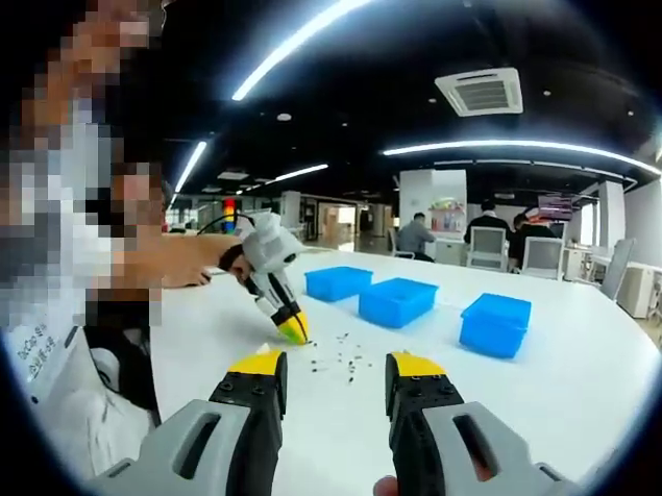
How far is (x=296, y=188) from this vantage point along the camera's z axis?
196.61 inches

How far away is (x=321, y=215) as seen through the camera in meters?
4.954

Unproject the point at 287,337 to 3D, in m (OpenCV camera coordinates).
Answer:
(-0.076, 0.153, 0.352)

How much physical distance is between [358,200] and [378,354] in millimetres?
4683

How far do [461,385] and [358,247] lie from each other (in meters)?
4.588

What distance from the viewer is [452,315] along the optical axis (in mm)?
427

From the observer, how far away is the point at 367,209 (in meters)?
4.761

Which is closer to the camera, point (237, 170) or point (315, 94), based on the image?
point (315, 94)

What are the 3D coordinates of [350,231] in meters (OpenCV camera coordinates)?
(0.434, -0.356, 4.820)

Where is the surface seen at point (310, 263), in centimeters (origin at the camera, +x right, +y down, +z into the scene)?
(-9.8, 7.1, 103.4)

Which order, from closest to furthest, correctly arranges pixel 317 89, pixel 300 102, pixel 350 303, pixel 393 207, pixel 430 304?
pixel 430 304 < pixel 350 303 < pixel 317 89 < pixel 300 102 < pixel 393 207

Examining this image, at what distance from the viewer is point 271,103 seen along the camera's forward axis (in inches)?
102.76

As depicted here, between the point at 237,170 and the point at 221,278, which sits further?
the point at 237,170

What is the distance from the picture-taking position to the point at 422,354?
0.955ft

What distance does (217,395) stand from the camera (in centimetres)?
6.1

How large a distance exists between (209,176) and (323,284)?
587.4 cm

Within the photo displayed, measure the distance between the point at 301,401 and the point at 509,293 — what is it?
69.7 cm

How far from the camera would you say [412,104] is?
2.401 m

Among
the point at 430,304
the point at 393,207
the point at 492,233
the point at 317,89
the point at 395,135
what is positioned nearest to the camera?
the point at 430,304

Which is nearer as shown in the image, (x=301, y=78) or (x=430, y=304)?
(x=430, y=304)

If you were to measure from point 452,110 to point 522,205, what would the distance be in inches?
127.67

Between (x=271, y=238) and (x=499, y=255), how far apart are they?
267.2 centimetres

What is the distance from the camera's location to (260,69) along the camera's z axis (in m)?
1.654
